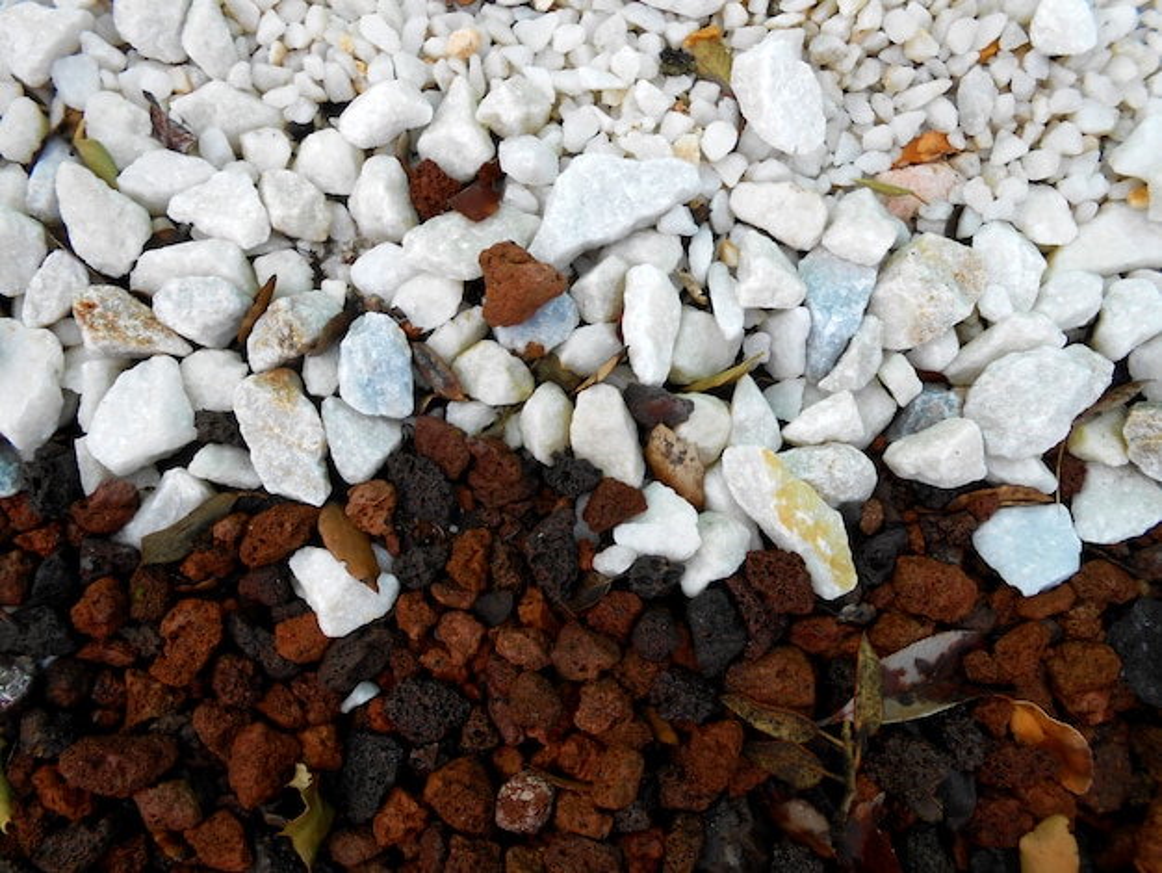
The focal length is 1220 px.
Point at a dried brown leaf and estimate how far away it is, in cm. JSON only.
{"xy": [184, 532], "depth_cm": 45.4}
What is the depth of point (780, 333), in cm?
48.1
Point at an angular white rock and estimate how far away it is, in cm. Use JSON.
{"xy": [607, 203], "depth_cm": 46.9}
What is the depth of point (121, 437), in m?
0.454
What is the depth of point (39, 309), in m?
0.467
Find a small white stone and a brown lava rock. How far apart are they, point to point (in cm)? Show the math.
Small white stone: at (283, 435), depth ≈ 45.8 cm
Brown lava rock: at (516, 285), depth ≈ 44.9 cm
Offset in the image plane ≈ 10.4 cm
Depth offset = 45.8 - 44.9 = 0.9 cm
Total distance = sqrt(offset in the image plane^2 + depth offset^2) = sqrt(10.4^2 + 0.9^2) = 10.4 cm
